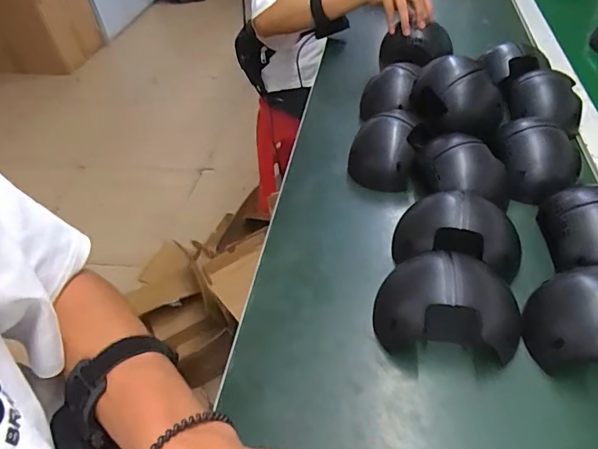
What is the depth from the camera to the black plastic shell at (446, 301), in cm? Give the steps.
Edges: (372, 315), (520, 315)
Physical span across the view ~ 13.3 cm
Apparent span = 520 - 372 = 148 px
Focal length ~ 460 px
Depth = focal length * physical span / apparent span = 460 * 13.3 / 148 = 41.3 cm
